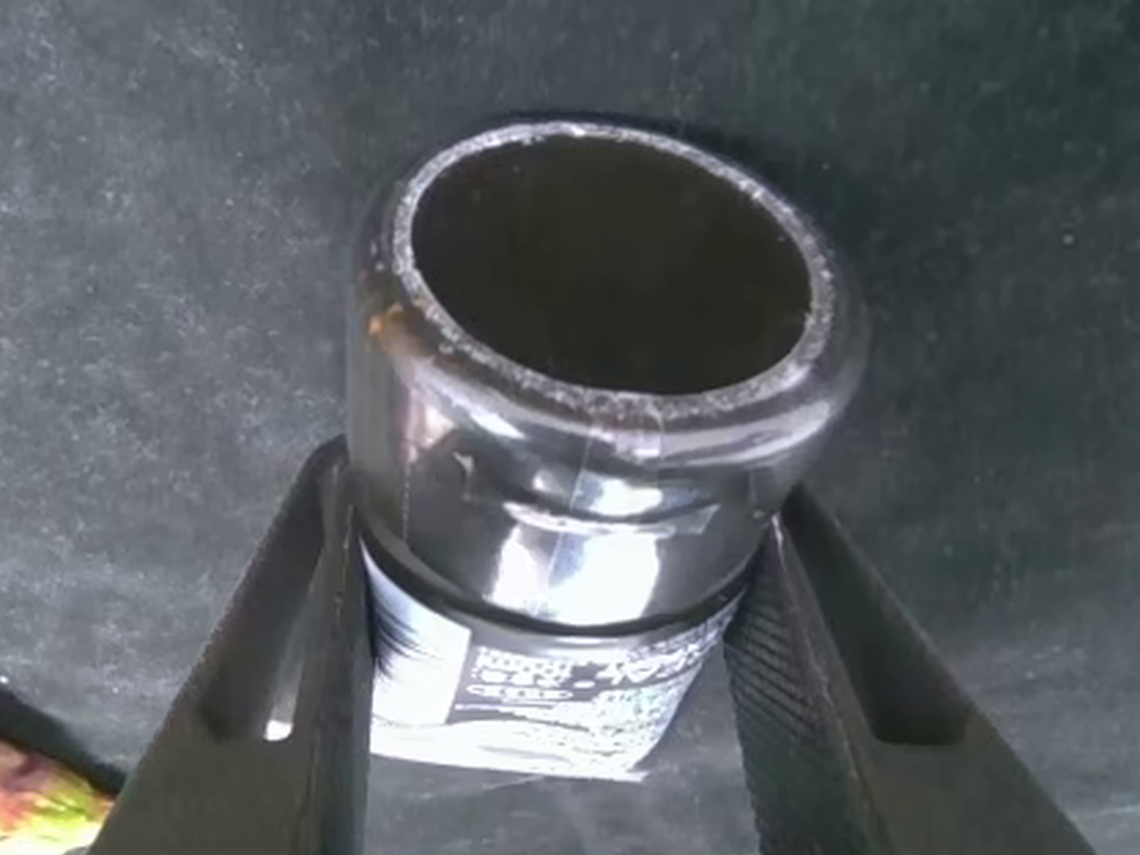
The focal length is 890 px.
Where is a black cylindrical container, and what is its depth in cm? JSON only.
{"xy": [606, 338], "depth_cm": 7.7}
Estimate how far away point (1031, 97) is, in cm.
9.1
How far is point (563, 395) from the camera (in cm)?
7.2
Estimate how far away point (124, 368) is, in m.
0.120
